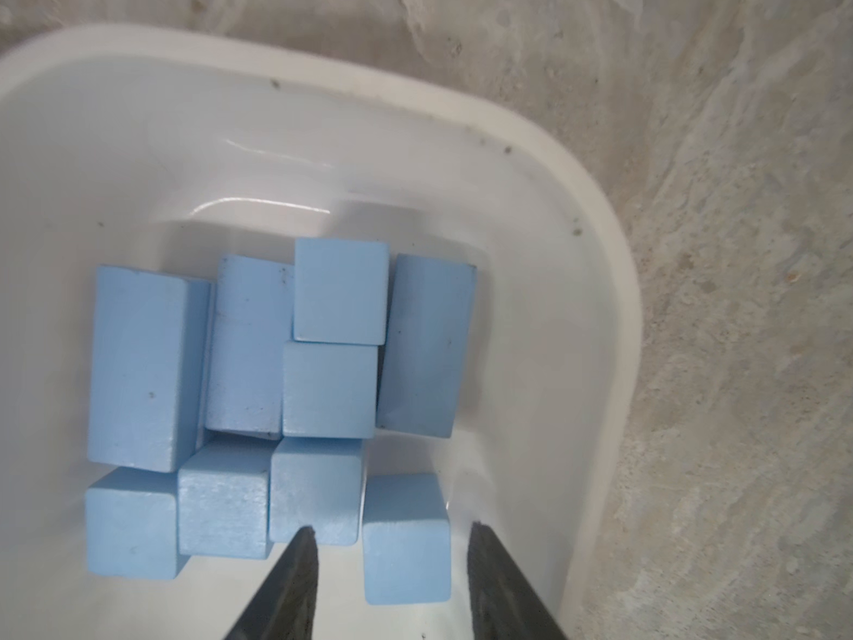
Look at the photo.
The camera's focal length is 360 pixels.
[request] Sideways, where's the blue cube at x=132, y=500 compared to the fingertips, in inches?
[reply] left 3.5 inches
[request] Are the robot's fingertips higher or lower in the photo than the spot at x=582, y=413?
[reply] lower
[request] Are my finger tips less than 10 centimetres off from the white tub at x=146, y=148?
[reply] nope
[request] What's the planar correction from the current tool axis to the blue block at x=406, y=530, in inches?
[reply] right 0.1 inches; down 0.9 inches
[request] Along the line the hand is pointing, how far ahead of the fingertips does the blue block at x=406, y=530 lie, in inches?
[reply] around 0.8 inches
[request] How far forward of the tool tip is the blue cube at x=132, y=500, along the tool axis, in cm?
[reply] around 2.3 centimetres
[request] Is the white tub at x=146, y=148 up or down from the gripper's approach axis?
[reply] up
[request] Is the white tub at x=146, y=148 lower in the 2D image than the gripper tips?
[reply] nope
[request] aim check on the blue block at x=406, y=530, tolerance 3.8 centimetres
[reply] yep
